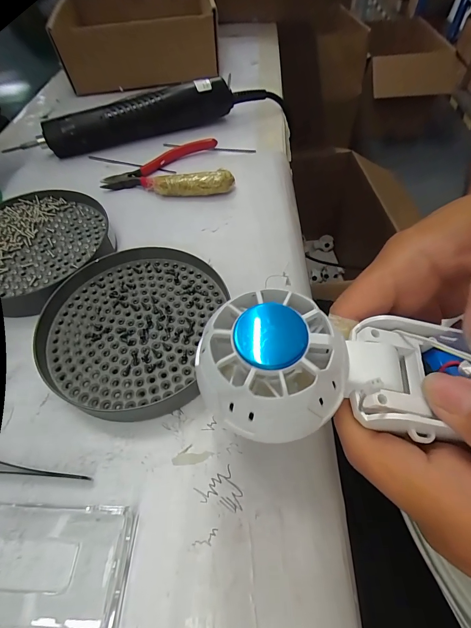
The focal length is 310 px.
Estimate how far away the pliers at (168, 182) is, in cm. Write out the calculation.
Opposite edges: (105, 189), (226, 170)
Actual size parallel to the image plane ≈ 11.3 cm
Size in the image = √((226 - 105)² + (189 - 170)²) = 122 px
Distance from the camera = focal length · actual size / size in the image = 310 · 11.3 / 122 = 28.7 cm
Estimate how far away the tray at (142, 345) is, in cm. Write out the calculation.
Opposite edges: (48, 300), (229, 299)
Actual size parallel to the image plane ≈ 11.3 cm
Size in the image = √((229 - 48)² + (300 - 299)²) = 181 px
Distance from the camera = focal length · actual size / size in the image = 310 · 11.3 / 181 = 19.4 cm
